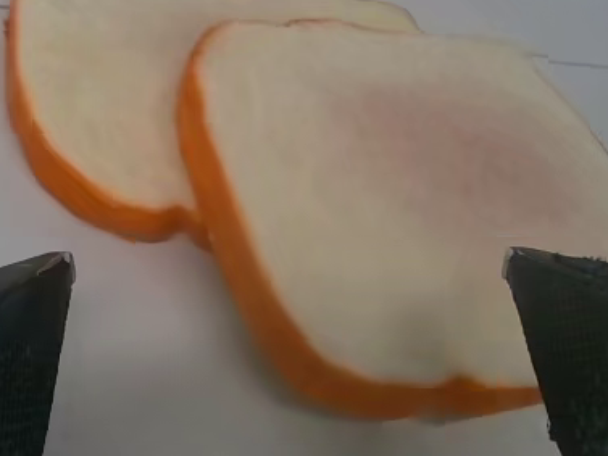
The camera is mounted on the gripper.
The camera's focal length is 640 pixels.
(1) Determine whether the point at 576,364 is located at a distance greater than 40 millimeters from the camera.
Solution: yes
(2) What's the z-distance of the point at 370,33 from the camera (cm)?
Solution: 18.3 centimeters
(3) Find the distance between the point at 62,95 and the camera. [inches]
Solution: 5.0 inches
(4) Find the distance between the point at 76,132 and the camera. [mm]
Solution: 123 millimeters
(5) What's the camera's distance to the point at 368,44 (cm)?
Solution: 17.7 centimeters
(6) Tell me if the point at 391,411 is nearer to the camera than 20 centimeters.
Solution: yes
